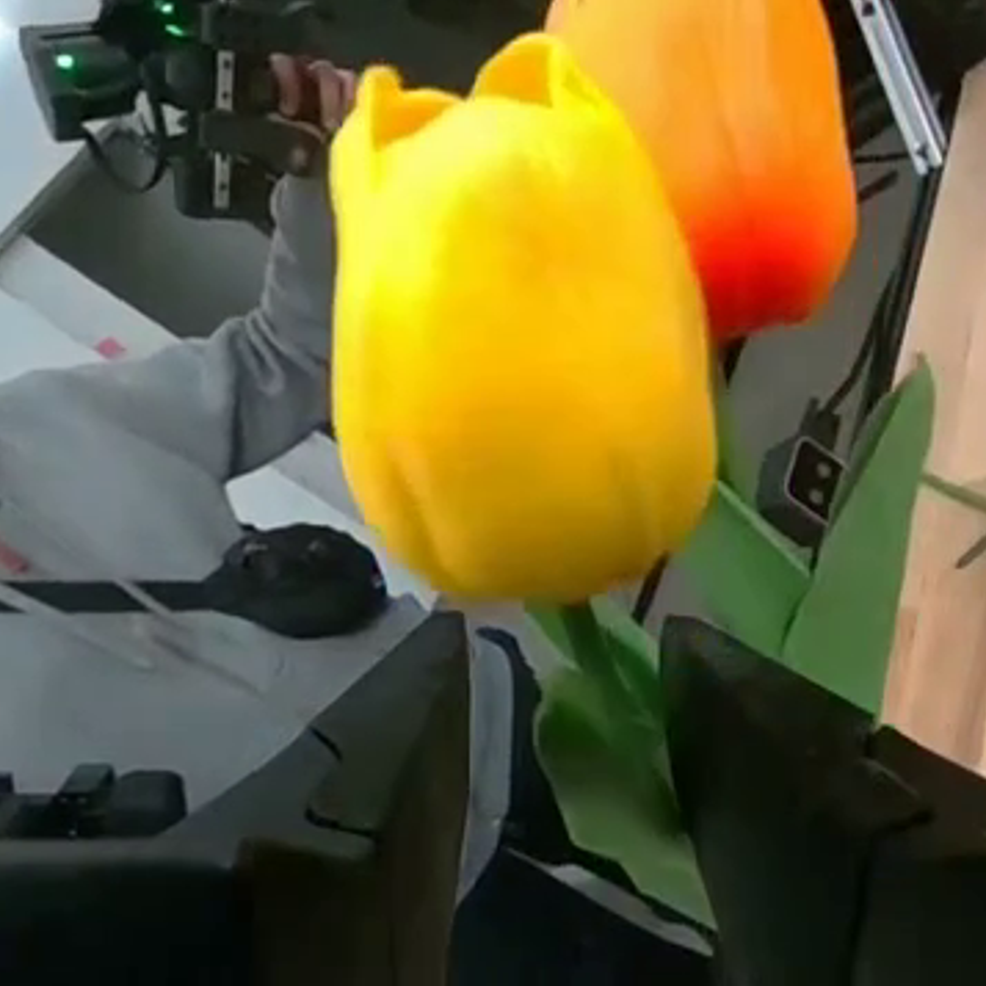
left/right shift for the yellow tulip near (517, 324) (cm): 0.8 left
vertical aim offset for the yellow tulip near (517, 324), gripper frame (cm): 4.1 up
